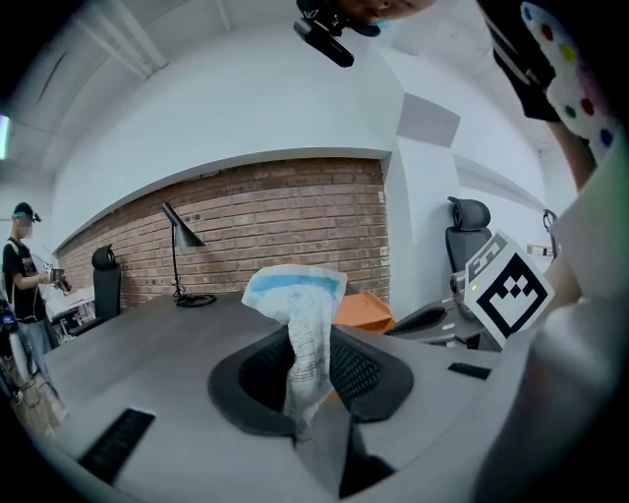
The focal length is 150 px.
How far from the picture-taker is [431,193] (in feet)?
1.981

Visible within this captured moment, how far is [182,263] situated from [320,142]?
103.7 centimetres

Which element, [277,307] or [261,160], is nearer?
[277,307]

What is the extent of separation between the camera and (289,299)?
0.099m

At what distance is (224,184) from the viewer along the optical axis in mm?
722

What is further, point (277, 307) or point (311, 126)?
point (311, 126)

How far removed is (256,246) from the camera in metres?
0.767

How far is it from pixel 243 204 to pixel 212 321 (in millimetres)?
588

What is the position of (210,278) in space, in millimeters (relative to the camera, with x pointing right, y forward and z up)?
(-598, 763, -160)

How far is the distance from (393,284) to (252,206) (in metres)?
0.915

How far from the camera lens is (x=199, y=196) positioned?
28.18 inches

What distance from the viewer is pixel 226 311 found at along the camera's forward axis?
55.0cm

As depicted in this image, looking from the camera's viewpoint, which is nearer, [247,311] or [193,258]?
[247,311]

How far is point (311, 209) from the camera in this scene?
77.1 centimetres

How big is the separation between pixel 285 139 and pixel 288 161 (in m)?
0.149

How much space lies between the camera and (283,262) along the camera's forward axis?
784 mm

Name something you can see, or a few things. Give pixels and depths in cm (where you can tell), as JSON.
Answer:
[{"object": "person", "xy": [20, 264]}, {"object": "black desk lamp", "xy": [184, 232], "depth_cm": 58.0}]

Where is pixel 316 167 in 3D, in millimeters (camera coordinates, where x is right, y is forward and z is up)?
(22, 751, 462)
